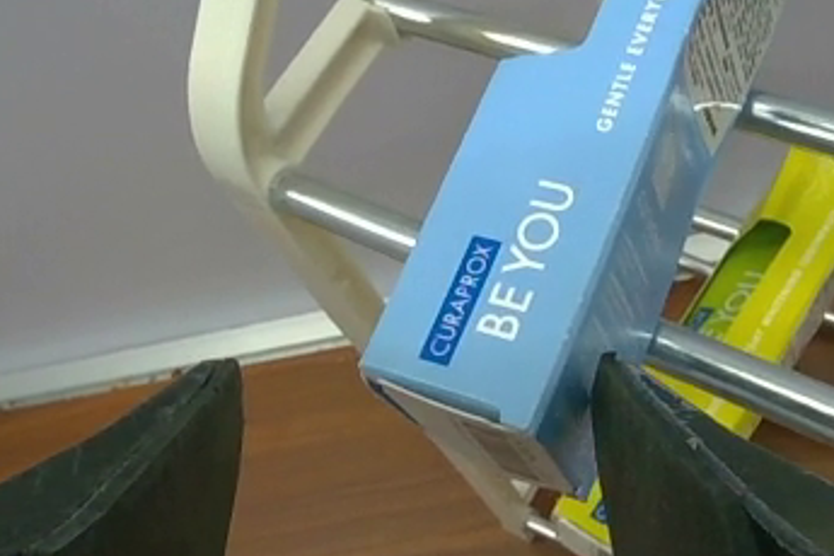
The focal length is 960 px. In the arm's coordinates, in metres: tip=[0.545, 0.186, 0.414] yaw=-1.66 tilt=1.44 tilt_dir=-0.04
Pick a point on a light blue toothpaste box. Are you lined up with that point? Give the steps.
Light blue toothpaste box: at (540, 271)
Where the gripper would land if it went straight down: (414, 378)
Gap right in the image ≈ 0.021 m
Gap up in the image ≈ 0.014 m
Image right, in the arm's axes = (cos(yaw), sin(yaw)) = (cos(-1.66), sin(-1.66)) = (-0.089, -0.996)
Image up, in the arm's axes = (-sin(yaw), cos(yaw)) = (0.996, -0.089)
Move = gap right × image right + gap up × image up = 0.021 × (-0.089, -0.996) + 0.014 × (0.996, -0.089) = (0.012, -0.022) m
New position = tip + move = (0.545, 0.186) + (0.012, -0.022) = (0.557, 0.164) m
Length of the move = √(0.012² + (-0.022)²) = 0.025 m
Lined up (within 0.02 m)? 0.025 ≥ 0.02, so no
